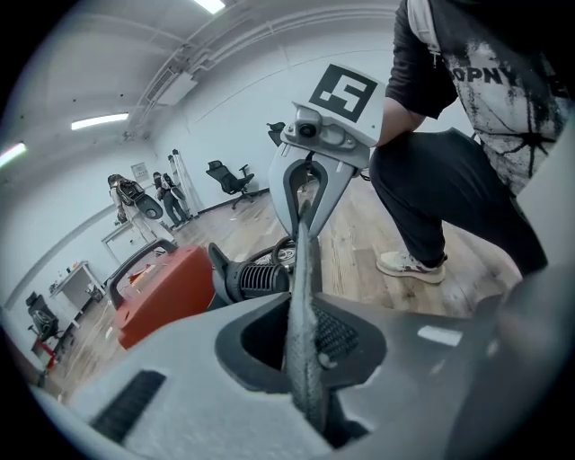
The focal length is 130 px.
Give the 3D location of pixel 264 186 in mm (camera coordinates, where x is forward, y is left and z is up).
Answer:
(2814, 592, 879)

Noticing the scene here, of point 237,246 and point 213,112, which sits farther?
point 213,112

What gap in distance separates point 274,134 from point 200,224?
6.978 ft

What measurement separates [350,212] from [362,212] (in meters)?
0.090

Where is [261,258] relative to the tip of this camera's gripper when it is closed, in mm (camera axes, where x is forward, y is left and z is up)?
(701, 194, -140)

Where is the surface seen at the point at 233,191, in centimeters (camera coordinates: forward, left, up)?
(255.2, 118.7, 71.3)

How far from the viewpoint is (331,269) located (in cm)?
59.6

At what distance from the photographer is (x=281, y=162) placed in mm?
146

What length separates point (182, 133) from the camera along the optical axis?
241.0 cm

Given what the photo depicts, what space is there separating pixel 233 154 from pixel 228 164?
27.2 centimetres

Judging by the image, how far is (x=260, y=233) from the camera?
1.211 m

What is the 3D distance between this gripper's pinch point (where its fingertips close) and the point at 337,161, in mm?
138

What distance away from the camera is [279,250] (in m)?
0.814

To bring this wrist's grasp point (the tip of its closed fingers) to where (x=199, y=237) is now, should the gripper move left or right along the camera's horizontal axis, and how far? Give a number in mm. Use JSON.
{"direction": "left", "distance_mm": 1293}

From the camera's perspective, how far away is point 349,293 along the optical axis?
458mm

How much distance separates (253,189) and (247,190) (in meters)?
0.163

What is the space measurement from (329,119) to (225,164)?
3260 mm

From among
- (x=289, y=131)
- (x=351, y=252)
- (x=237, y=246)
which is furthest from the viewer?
(x=237, y=246)

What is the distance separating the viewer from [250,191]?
9.667ft

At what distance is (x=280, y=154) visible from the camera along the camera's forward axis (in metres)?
0.147

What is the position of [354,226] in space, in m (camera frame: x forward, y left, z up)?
(0.824, -0.400, 0.002)

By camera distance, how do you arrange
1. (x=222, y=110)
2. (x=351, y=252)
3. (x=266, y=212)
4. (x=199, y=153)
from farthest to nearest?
1. (x=199, y=153)
2. (x=222, y=110)
3. (x=266, y=212)
4. (x=351, y=252)

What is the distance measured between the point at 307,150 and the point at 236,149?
3.025 metres

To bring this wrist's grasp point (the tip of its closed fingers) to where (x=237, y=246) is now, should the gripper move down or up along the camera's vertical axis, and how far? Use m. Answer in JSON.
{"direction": "down", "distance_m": 0.116}

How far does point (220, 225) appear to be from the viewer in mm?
1815

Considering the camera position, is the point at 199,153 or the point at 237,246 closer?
the point at 237,246

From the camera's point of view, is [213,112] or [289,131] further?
[213,112]
